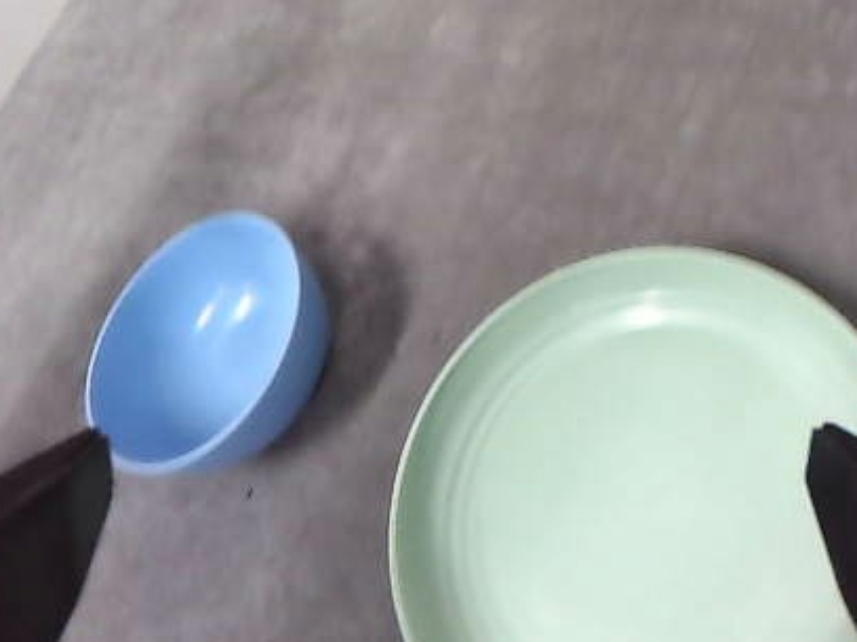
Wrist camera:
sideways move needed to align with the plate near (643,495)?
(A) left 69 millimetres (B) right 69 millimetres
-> B
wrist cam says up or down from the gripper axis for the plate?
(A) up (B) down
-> B
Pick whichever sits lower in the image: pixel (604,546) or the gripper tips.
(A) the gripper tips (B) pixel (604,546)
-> B
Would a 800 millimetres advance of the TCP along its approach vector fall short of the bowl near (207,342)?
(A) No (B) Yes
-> A
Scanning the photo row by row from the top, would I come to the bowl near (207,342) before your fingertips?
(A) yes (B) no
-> A
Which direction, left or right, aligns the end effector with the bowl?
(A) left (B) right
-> A
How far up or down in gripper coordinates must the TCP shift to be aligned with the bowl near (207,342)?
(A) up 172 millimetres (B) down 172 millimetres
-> B
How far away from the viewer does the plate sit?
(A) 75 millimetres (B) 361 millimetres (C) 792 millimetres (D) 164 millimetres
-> B
